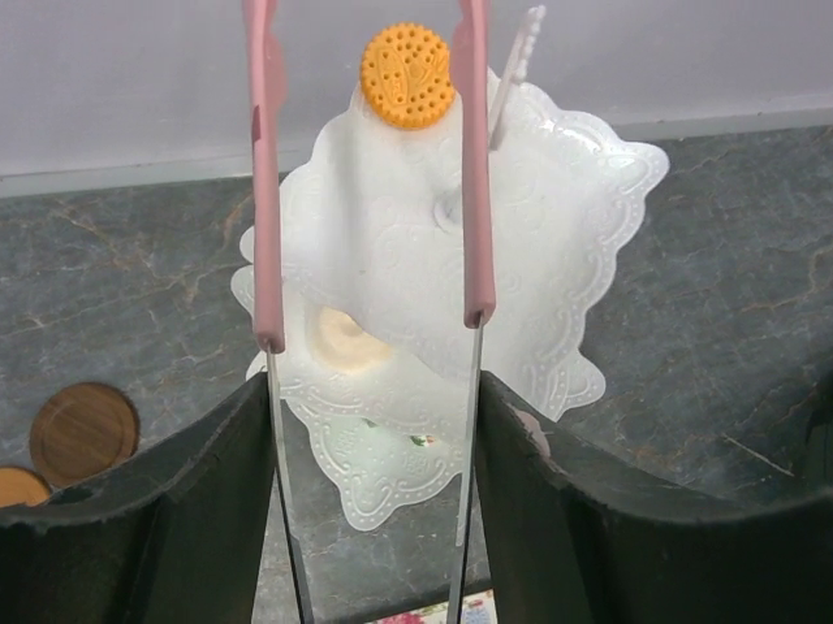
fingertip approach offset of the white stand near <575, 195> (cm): 12.5
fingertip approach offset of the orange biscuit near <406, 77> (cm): 17.4
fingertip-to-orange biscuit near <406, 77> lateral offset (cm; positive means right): +1.5
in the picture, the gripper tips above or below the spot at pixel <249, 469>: above
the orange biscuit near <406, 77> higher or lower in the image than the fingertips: higher
